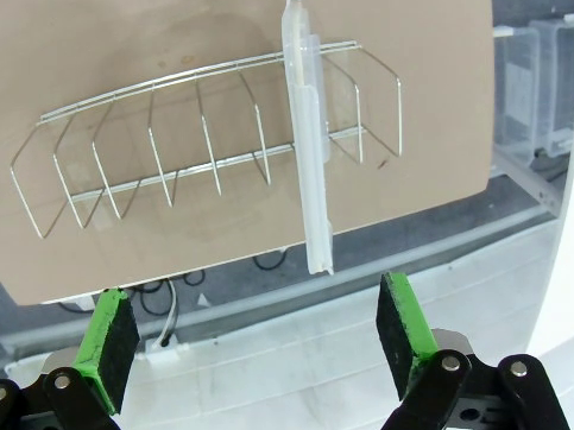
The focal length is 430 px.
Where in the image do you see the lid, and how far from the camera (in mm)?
(309,149), 242 mm

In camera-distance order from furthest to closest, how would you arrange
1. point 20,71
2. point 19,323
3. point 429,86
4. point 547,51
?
point 19,323 → point 547,51 → point 429,86 → point 20,71

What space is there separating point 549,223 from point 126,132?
1.958m

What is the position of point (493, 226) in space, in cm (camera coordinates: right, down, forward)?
(91.7, 5.6, 177.1)

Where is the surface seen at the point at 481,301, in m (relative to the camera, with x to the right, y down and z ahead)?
(0.745, 0.332, 1.521)

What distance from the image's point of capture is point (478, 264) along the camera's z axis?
1680 mm

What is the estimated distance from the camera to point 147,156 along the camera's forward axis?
1.270 feet

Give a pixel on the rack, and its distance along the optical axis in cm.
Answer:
(183, 158), 39.7 cm

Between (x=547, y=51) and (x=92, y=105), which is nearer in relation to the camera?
(x=92, y=105)

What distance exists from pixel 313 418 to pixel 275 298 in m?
0.535

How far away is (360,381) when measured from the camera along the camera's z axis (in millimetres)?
1369

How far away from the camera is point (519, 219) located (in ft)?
5.835

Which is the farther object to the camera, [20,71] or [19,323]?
[19,323]

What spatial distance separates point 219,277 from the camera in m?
1.602

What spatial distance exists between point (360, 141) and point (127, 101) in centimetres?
22.6

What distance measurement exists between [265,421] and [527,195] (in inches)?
56.91

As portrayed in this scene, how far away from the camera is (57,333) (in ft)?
5.184

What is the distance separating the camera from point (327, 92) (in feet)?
1.289

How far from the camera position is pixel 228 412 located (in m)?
1.370
